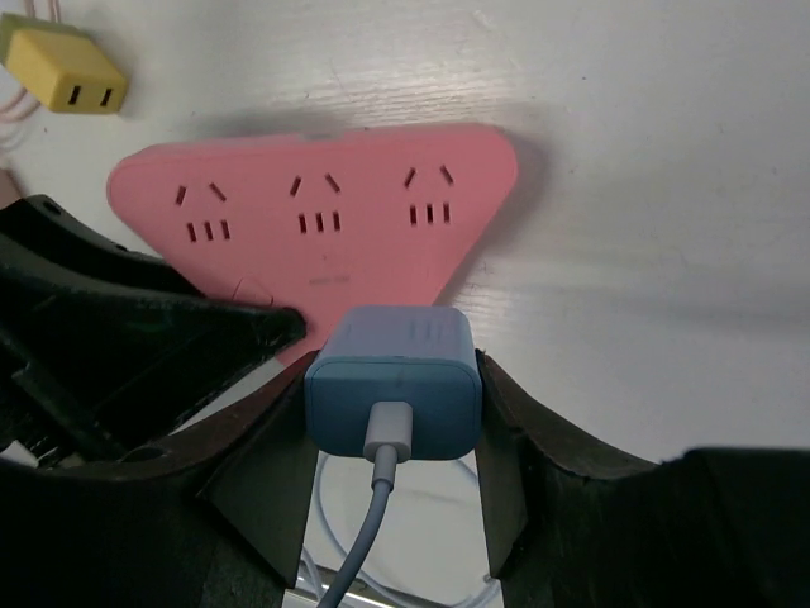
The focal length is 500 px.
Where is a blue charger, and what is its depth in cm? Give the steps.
Position in the image: (409, 355)
Endpoints: (305, 383), (480, 383)
Apparent size = 480 − 305 = 175 px
True size ≈ 4.1 cm
Depth = focal length × true size ÷ apparent size = 500 × 4.1 ÷ 175 = 11.7 cm
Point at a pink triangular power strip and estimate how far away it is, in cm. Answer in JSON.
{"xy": [319, 227], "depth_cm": 18.9}
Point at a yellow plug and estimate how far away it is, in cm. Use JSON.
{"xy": [55, 60], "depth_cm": 24.2}
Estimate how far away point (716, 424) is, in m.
0.206
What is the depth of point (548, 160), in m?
0.203
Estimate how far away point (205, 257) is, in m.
0.191
